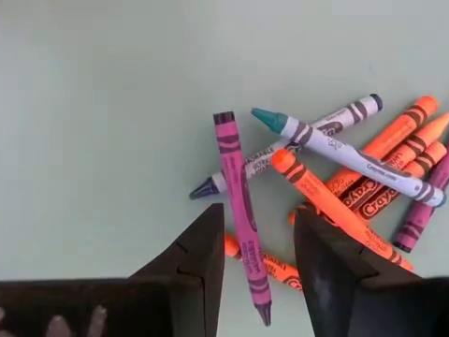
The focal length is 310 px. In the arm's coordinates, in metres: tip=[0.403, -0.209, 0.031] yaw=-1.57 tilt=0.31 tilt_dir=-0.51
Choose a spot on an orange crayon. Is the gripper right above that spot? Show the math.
Orange crayon: pixel (286, 164)
Where the gripper would land: (248, 211)
Gap right in the image: about 0.016 m
Gap up in the image: about 0.020 m
Image right, in the arm's axes = (cos(yaw), sin(yaw)) = (cos(-1.57), sin(-1.57)) = (0.001, -1.000)
Image up, in the arm's axes = (-sin(yaw), cos(yaw)) = (1.000, 0.001)
Move = gap right * image right + gap up * image up = 0.016 * (0.001, -1.000) + 0.020 * (1.000, 0.001) = (0.020, -0.016) m
Goal = tip + move = (0.403, -0.209) + (0.020, -0.016) = (0.423, -0.225) m
Length of the move = sqrt(0.020^2 + (-0.016)^2) = 0.026 m
Lined up (within 0.02 m)? 0.026 >= 0.02, so no
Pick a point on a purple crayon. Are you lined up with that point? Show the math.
Purple crayon: pixel (225, 127)
Where the gripper would land: (248, 211)
Gap right in the image: about -0.010 m
Gap up in the image: about 0.034 m
Image right, in the arm's axes = (cos(yaw), sin(yaw)) = (cos(-1.57), sin(-1.57)) = (0.001, -1.000)
Image up, in the arm's axes = (-sin(yaw), cos(yaw)) = (1.000, 0.001)
Move = gap right * image right + gap up * image up = -0.010 * (0.001, -1.000) + 0.034 * (1.000, 0.001) = (0.034, 0.010) m
Goal = tip + move = (0.403, -0.209) + (0.034, 0.010) = (0.437, -0.199) m
Length of the move = sqrt(0.034^2 + 0.010^2) = 0.035 m
Lined up (within 0.02 m)? 0.035 >= 0.02, so no
